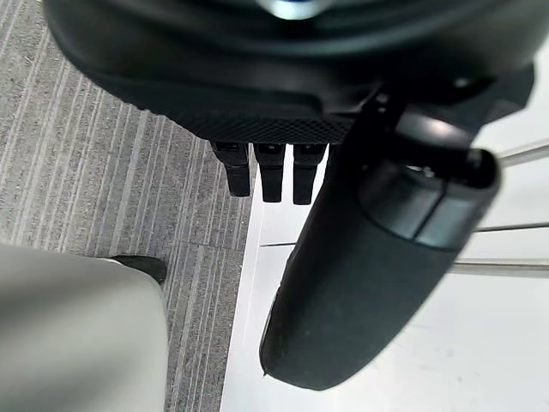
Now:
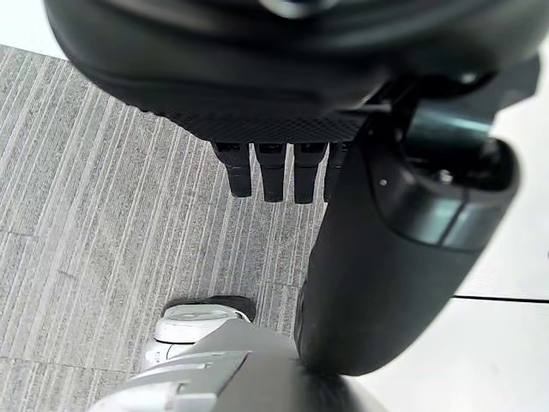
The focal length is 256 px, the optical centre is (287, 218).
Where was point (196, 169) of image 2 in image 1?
[91, 110]
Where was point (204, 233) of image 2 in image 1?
[103, 187]
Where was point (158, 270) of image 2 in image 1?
[44, 227]
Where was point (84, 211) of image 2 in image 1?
out of view
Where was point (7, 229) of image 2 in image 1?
out of view
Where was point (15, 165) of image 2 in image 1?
out of view
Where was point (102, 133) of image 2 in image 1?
out of view
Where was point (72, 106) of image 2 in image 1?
out of view
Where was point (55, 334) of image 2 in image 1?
out of view
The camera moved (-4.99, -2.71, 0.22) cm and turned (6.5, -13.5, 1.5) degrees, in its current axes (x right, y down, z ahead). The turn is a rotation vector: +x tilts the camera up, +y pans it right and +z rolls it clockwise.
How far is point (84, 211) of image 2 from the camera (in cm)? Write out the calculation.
Match in image 1: out of view, so can't triangulate
Estimated depth ≈ 54.7 cm
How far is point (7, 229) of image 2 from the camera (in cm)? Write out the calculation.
Match in image 1: out of view, so can't triangulate
Estimated depth ≈ 51.0 cm
